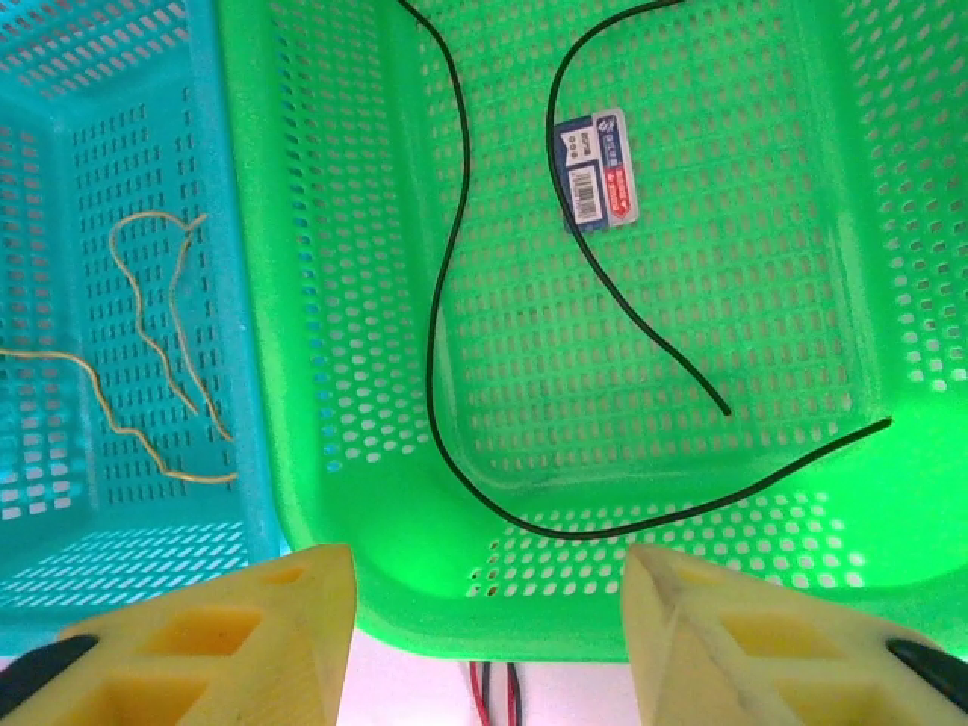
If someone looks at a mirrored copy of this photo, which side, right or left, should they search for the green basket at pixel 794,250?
Left
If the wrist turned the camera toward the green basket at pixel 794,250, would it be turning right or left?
Right
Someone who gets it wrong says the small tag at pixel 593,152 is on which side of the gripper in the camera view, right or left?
Left
